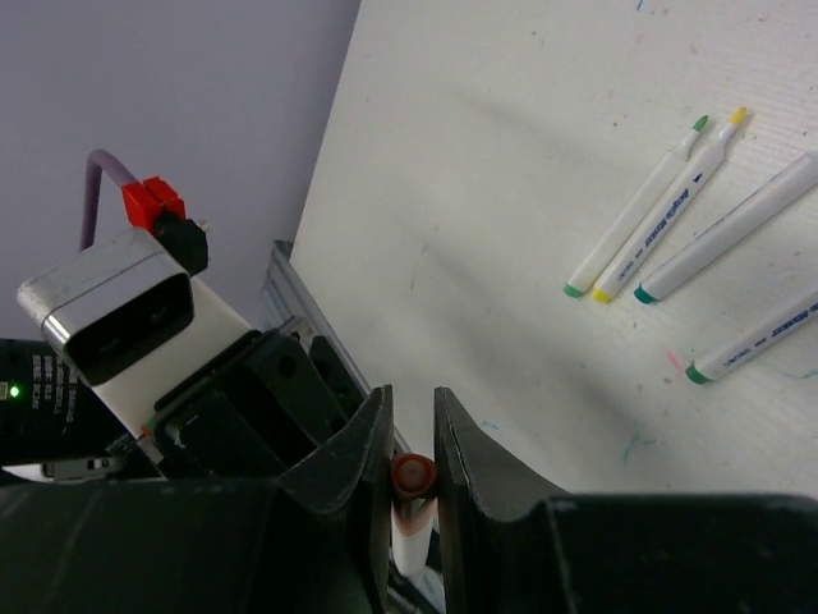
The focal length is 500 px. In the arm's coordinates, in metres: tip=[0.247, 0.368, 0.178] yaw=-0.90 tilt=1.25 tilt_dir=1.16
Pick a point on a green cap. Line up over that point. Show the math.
Green cap: pixel (692, 371)
Going straight down, the gripper lands at: (683, 373)
Offset right in the image: about 0.006 m
Offset up in the image: about 0.001 m
Image right, in the arm's axes = (cos(yaw), sin(yaw)) = (cos(-0.90), sin(-0.90)) = (0.622, -0.783)
Image up, in the arm's axes = (-sin(yaw), cos(yaw)) = (0.783, 0.622)
Move = offset right * image right + offset up * image up = 0.006 * (0.622, -0.783) + 0.001 * (0.783, 0.622) = (0.005, -0.004) m
Target = tip + move = (0.247, 0.368) + (0.005, -0.004) = (0.252, 0.364) m
Distance to move = sqrt(0.005^2 + (-0.004)^2) = 0.006 m
Lined up to begin with (within 0.02 m)? 0.006 < 0.02, so yes
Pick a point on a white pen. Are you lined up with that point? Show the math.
White pen: pixel (680, 195)
Going straight down, the gripper lands at: (683, 373)
Offset right in the image: about 0.004 m
Offset up in the image: about 0.086 m
Image right, in the arm's axes = (cos(yaw), sin(yaw)) = (cos(-0.90), sin(-0.90)) = (0.622, -0.783)
Image up, in the arm's axes = (-sin(yaw), cos(yaw)) = (0.783, 0.622)
Move = offset right * image right + offset up * image up = 0.004 * (0.622, -0.783) + 0.086 * (0.783, 0.622) = (0.070, 0.050) m
Target = tip + move = (0.247, 0.368) + (0.070, 0.050) = (0.317, 0.418) m
Distance to move = sqrt(0.070^2 + 0.050^2) = 0.086 m
Lined up (within 0.02 m)? 0.086 >= 0.02, so no
